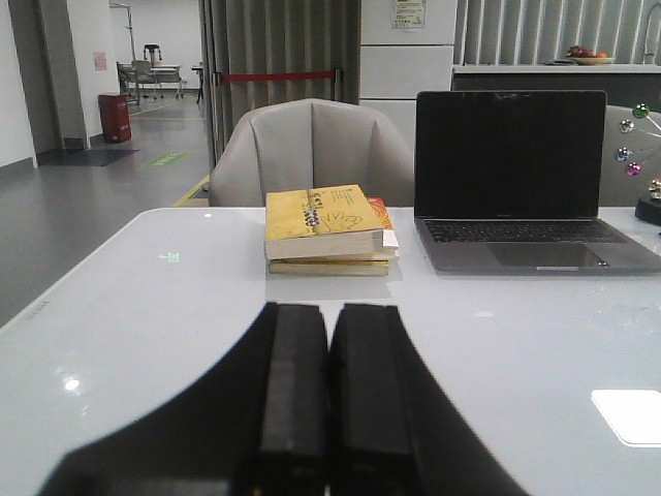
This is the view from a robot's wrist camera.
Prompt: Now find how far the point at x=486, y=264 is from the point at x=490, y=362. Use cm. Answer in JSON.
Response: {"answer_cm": 21.8}

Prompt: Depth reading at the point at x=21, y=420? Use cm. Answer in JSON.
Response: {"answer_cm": 40.3}

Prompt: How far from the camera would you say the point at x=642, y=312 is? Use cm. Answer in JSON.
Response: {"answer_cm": 55.8}

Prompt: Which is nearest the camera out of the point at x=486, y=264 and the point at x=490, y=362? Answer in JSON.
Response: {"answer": "point at x=490, y=362"}

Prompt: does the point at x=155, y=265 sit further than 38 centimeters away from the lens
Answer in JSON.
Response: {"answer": true}

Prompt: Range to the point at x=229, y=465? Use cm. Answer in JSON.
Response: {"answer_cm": 6.1}

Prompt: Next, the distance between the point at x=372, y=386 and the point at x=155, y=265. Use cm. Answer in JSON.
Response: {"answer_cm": 66.8}

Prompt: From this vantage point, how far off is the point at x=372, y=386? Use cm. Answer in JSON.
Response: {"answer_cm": 8.3}

